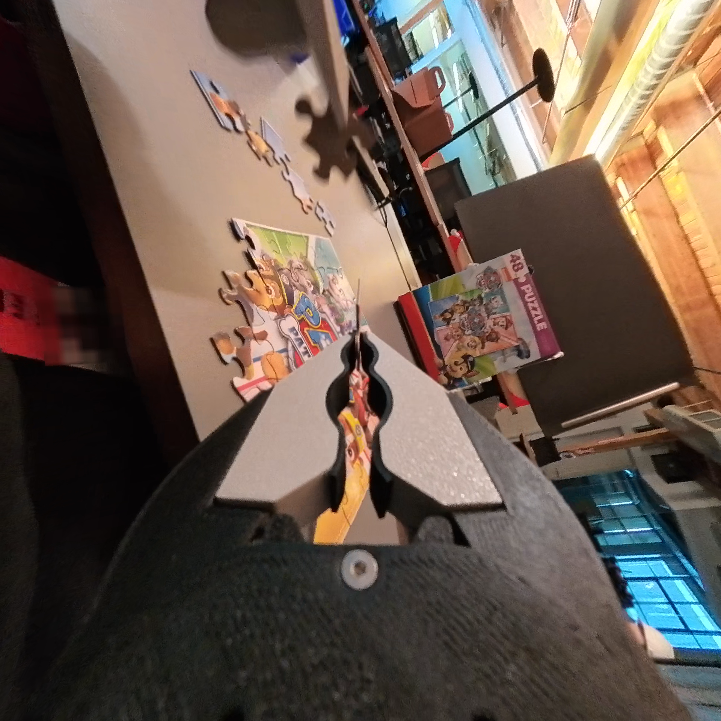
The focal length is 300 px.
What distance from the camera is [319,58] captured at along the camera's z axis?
15.5cm

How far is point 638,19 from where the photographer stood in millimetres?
2779

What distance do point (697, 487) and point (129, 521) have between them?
749.4 cm

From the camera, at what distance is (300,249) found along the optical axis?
293 millimetres

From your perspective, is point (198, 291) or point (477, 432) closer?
point (477, 432)

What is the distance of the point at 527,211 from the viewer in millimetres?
563

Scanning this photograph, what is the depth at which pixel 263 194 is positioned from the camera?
269 millimetres

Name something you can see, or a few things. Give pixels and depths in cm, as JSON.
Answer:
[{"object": "half-assembled puzzle", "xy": [288, 304], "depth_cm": 24.5}, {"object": "worktop", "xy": [175, 175], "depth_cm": 18.6}]

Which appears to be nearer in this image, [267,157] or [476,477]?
[476,477]

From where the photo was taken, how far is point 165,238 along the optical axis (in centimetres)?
16.4

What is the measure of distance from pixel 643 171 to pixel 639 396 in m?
5.687

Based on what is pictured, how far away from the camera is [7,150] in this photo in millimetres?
164

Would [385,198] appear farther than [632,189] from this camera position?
No

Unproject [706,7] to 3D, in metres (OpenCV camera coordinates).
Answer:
(2.283, -2.330, 1.998)

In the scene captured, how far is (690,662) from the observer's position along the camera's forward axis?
86.61 inches

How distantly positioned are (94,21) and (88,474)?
0.824 ft

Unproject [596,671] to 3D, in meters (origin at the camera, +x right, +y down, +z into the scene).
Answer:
(0.031, 0.041, 0.040)

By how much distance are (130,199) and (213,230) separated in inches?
1.98
